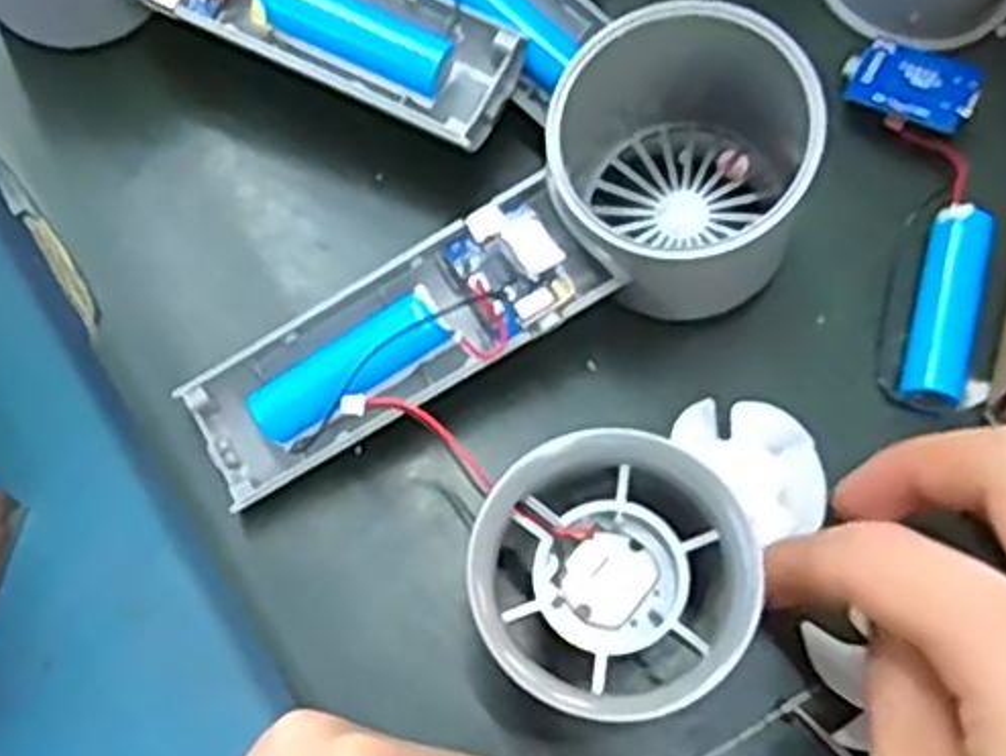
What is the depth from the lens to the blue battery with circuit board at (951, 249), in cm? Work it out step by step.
Opposite edges: (909, 45), (940, 408)
Real span parallel to the image plane ≈ 9.2 cm
Span in the image = √((940 − 909)² + (408 − 45)²) = 364 px
Focal length ≈ 1130 px
Depth = focal length × real span ÷ span in the image = 1130 × 9.2 ÷ 364 = 28.6 cm
